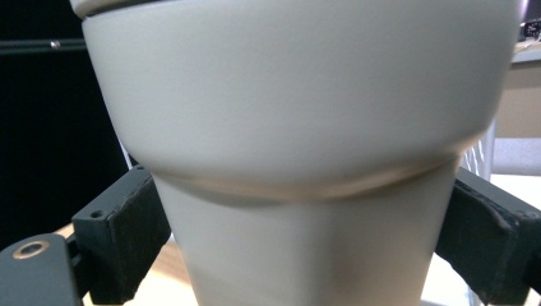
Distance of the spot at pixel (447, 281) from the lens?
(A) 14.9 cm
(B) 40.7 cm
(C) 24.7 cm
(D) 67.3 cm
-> (C)
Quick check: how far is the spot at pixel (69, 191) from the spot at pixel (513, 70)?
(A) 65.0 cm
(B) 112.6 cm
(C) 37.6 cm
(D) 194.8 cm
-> (D)
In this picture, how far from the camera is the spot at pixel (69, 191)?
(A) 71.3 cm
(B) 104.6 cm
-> (B)
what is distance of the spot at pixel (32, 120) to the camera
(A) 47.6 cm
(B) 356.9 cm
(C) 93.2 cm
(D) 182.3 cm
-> (C)
